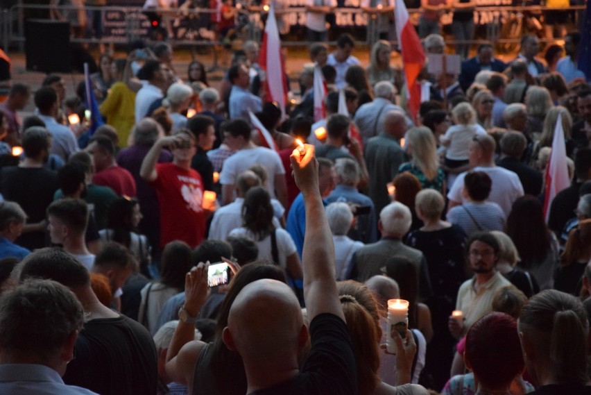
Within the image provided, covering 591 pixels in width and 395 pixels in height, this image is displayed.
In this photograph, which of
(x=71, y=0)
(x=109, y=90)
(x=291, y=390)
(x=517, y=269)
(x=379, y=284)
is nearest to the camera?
(x=291, y=390)

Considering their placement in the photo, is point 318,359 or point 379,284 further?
point 379,284

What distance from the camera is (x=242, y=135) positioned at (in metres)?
15.2

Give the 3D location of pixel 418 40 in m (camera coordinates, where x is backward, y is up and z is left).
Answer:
(-21.55, 1.85, -1.45)

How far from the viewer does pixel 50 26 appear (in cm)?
2643

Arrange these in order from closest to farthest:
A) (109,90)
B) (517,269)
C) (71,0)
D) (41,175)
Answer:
(517,269)
(41,175)
(109,90)
(71,0)

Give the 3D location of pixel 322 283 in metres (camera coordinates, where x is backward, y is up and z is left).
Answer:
(-4.94, -0.23, -0.07)

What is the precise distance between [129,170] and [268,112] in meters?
1.82

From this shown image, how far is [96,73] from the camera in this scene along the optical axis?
26781 millimetres

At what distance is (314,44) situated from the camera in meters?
24.9

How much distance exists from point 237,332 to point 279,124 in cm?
1402

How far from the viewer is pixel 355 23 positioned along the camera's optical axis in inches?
1564

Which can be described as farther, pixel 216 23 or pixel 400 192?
pixel 216 23

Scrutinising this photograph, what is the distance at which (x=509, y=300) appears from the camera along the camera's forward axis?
8.82 metres

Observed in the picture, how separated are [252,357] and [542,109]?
14.4 metres

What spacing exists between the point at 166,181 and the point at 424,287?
10.8 feet

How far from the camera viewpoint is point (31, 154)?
1360 centimetres

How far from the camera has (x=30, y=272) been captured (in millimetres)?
6245

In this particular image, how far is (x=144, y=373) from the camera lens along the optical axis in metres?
6.54

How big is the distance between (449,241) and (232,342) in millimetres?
7711

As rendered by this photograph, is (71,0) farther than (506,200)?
Yes

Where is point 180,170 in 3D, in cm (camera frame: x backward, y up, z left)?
(-1441, 21, 90)

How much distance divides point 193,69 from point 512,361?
60.8ft
